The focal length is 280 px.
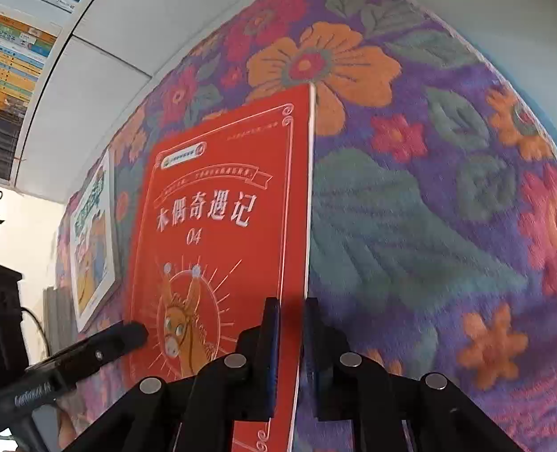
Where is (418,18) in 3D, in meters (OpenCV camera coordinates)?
(0.087, -0.135, 0.122)

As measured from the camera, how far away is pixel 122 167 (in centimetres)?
30.4

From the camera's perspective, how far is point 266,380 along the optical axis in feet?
0.225

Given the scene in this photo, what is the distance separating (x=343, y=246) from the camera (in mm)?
121

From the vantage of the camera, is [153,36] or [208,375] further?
[153,36]

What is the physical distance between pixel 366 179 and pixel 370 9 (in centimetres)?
13.9

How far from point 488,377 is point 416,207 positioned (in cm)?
7.8

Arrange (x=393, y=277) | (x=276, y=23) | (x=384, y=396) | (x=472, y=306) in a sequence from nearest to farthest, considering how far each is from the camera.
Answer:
(x=384, y=396)
(x=472, y=306)
(x=393, y=277)
(x=276, y=23)

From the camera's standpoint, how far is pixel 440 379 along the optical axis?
5.8 cm

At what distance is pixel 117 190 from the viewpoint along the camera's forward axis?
29.8 centimetres

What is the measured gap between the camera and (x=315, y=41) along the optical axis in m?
0.164

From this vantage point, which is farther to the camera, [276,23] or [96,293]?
[96,293]

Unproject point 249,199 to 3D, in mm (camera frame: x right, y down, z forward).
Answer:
(-16, -15, 154)

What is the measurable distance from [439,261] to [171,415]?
10.7 cm

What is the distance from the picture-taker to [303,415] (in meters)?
0.111

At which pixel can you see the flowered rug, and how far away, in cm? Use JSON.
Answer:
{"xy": [441, 211], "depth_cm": 9.9}

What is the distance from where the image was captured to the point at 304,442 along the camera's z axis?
0.106m

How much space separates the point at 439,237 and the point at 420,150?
1.60 inches
